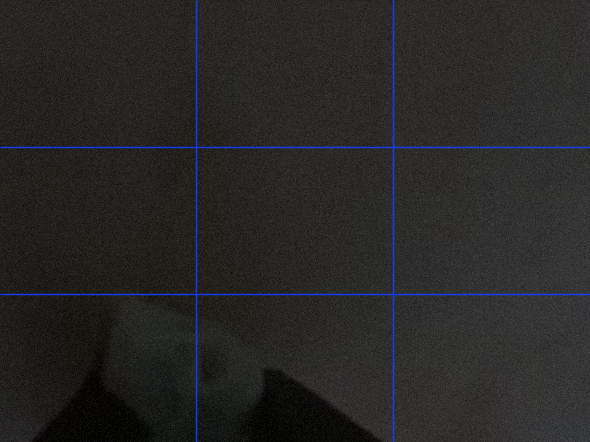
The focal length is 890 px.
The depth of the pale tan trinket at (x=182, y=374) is 90 mm.
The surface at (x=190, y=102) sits 77 mm from the camera.
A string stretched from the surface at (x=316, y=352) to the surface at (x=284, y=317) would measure 9 mm.
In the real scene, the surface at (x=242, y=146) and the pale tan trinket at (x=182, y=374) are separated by 25 mm, point to point.
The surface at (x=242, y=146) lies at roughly 82 mm from the camera.
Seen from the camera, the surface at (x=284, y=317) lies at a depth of 100 mm.
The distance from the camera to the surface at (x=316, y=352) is 106 mm.
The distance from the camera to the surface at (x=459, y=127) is 91 mm.
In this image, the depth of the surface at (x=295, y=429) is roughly 88 mm.
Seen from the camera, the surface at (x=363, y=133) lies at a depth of 86 mm.
